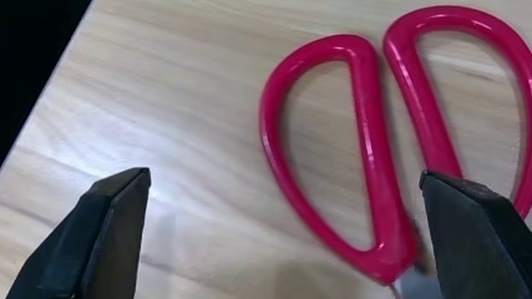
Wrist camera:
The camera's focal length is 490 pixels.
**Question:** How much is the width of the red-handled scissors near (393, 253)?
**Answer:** around 0.04 meters

